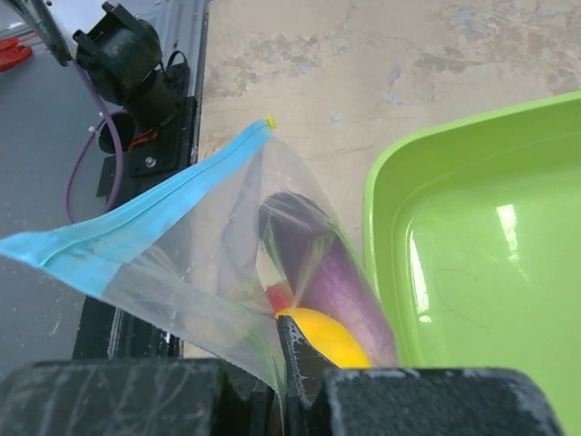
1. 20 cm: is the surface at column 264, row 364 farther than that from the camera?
no
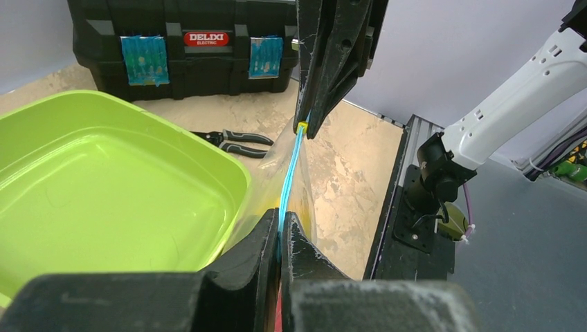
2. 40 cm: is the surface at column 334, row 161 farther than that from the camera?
yes
